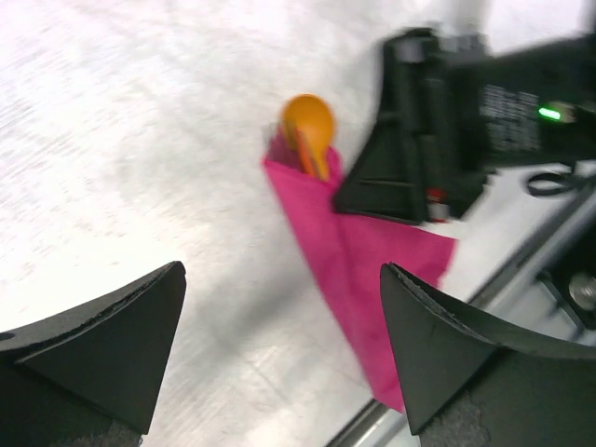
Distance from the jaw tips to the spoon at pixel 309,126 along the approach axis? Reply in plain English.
About 151mm along the axis.
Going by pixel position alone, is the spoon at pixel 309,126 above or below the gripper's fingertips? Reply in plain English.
The spoon at pixel 309,126 appears above the gripper's fingertips in the picture.
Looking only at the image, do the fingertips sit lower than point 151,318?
No.
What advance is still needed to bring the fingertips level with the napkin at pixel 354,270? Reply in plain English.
Still 62mm.
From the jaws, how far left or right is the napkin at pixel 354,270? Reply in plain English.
Should be 46mm right.
